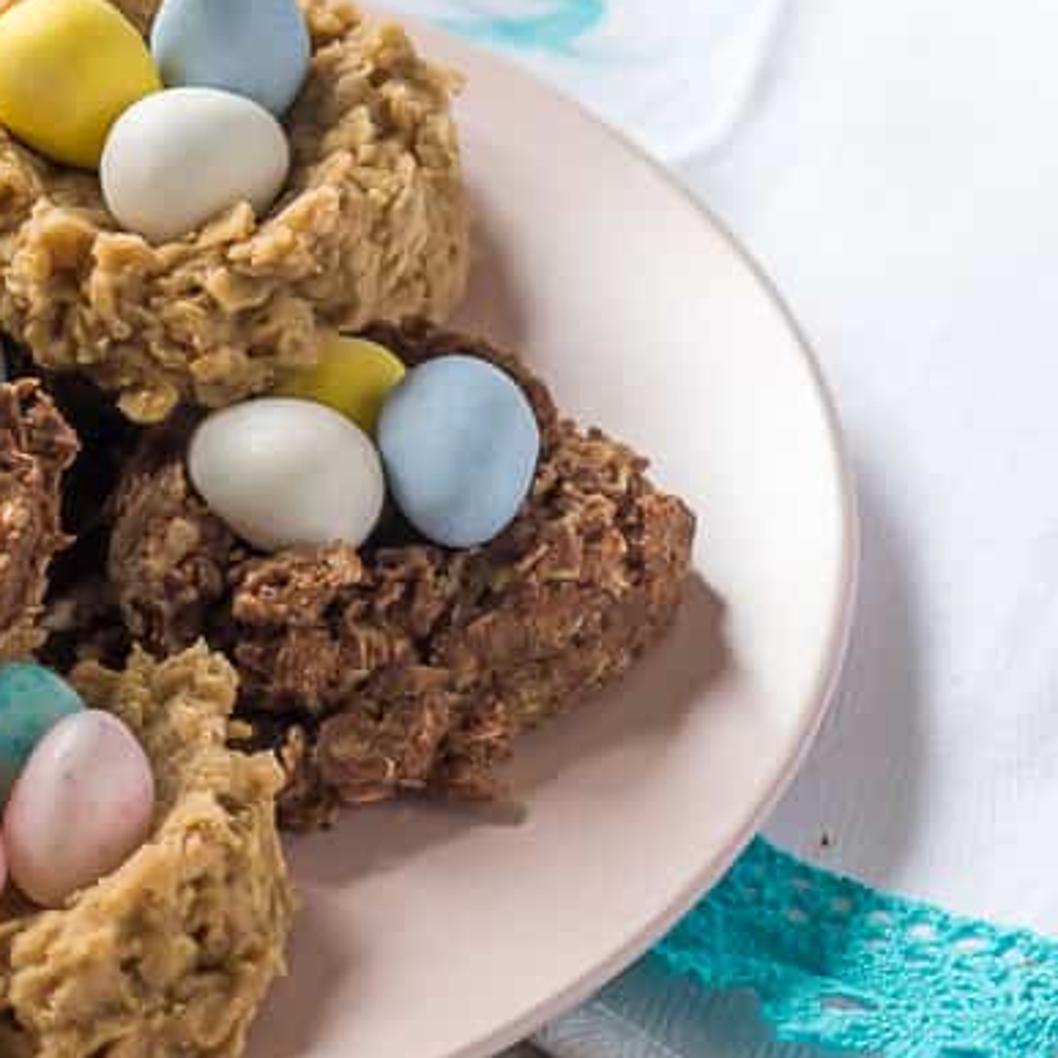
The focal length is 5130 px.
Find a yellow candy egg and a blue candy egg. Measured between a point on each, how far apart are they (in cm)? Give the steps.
Yellow candy egg: at (64, 72), depth: about 55.4 cm
Blue candy egg: at (457, 449), depth: about 53.7 cm
Gap across the image: about 5.7 cm
Depth gap = 55.4 - 53.7 = 1.7 cm
Distance = sqrt(gap across the image^2 + depth gap^2) = sqrt(5.7^2 + 1.7^2) = 5.9 cm
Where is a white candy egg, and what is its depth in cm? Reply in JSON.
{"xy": [190, 159], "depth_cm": 54.8}
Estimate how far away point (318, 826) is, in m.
0.53
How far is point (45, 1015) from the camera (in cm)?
49.4
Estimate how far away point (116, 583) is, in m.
0.54
